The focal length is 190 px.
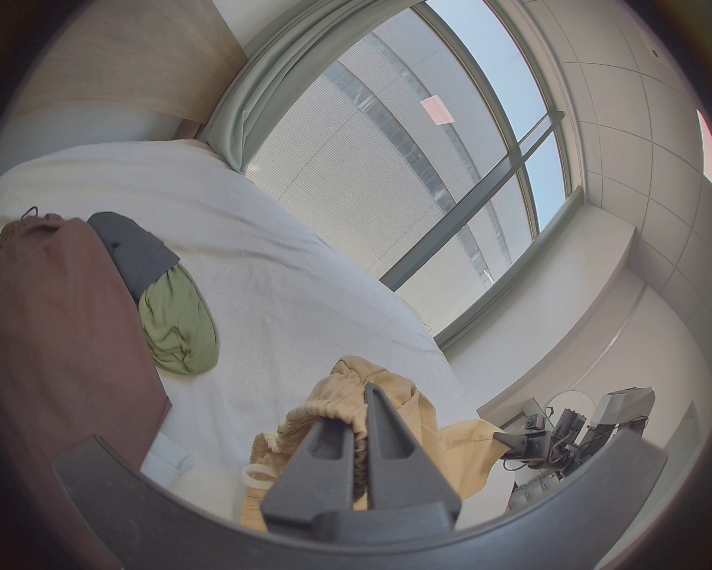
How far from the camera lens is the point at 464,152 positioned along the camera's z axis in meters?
1.147

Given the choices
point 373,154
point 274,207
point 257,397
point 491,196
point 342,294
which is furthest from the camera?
point 491,196

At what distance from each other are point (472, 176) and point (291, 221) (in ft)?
4.713

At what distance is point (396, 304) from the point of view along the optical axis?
4.106 feet

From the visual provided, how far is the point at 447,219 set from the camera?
138.8cm

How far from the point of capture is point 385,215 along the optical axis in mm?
1304

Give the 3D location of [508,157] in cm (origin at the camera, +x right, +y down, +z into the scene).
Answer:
(130.8, -109.2, 117.5)

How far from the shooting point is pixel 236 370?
8.85 inches

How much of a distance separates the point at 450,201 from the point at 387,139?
2.293 feet

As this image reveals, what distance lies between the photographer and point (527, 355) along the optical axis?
137.3cm

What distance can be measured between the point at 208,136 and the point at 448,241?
1.709m

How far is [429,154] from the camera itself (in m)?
1.113

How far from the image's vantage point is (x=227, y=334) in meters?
0.252

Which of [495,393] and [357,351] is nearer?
[357,351]

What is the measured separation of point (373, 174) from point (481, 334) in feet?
6.026

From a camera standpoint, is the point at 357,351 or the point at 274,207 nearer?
the point at 357,351

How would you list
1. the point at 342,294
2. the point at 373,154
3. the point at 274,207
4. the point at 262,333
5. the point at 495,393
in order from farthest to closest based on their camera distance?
the point at 495,393 > the point at 373,154 > the point at 274,207 > the point at 342,294 > the point at 262,333

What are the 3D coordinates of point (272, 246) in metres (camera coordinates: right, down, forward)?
(-0.252, -0.117, 0.543)

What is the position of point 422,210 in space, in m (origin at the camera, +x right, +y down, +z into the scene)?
(0.502, -0.564, 1.355)

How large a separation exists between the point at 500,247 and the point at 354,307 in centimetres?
180.6

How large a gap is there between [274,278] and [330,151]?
92.2 centimetres

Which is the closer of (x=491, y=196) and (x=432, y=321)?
(x=491, y=196)

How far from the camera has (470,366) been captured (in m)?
1.701
